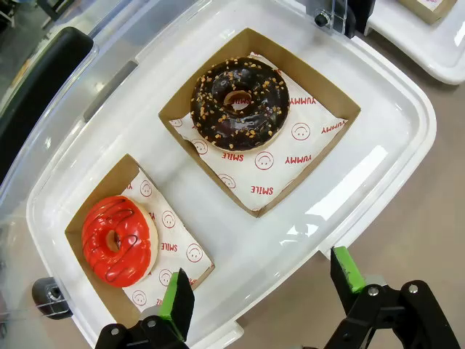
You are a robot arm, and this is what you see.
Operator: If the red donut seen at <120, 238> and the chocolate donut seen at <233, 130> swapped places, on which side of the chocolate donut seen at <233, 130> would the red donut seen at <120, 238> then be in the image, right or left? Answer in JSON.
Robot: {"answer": "right"}
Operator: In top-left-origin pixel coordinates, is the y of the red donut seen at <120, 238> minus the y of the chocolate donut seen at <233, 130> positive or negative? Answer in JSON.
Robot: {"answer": "positive"}
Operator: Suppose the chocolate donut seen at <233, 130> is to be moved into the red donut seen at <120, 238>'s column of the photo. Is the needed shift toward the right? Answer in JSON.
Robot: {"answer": "no"}
